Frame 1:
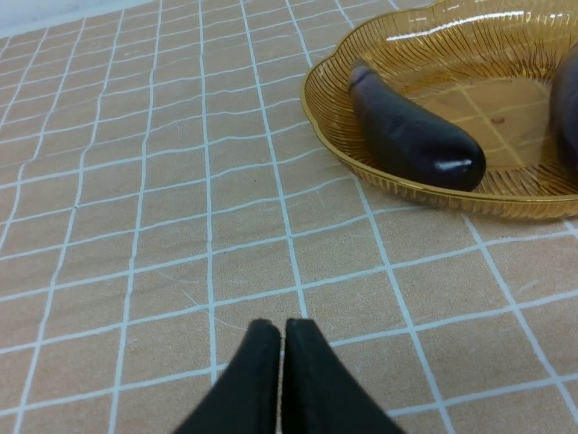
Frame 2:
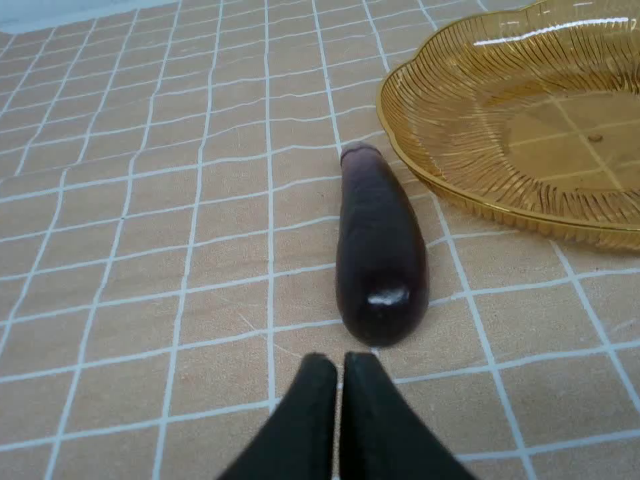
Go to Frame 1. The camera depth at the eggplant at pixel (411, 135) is thirty centimetres.
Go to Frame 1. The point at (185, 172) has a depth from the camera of thirty-nine centimetres.
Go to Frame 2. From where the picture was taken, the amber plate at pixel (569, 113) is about thirty-eight centimetres away.
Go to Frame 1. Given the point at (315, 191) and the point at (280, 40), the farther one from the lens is the point at (280, 40).
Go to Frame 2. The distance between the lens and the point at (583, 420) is twenty-three centimetres.
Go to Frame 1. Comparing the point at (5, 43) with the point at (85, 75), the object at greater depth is the point at (5, 43).
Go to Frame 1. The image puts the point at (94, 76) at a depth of fifty-four centimetres.
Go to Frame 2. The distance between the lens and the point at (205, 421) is twenty-six centimetres.
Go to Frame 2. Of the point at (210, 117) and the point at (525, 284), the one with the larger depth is the point at (210, 117).
